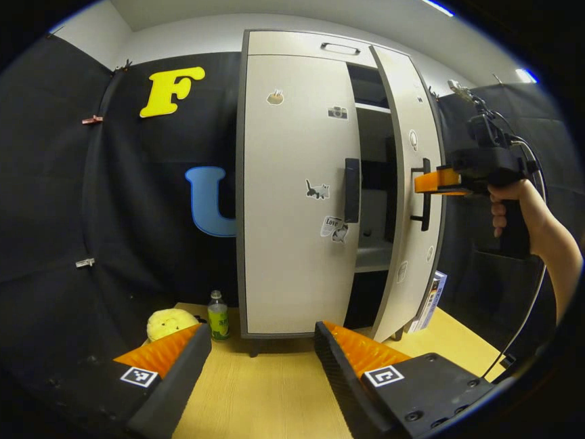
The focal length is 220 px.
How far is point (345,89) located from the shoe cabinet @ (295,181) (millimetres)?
About 297 millimetres, straight-line.
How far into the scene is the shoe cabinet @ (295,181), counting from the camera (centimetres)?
Depth: 44.0 centimetres.
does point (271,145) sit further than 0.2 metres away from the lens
Yes
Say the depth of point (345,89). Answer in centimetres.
Roughly 42.3 centimetres.
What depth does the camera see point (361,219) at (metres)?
It's roughly 0.775 metres from the lens.
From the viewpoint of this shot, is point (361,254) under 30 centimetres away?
No
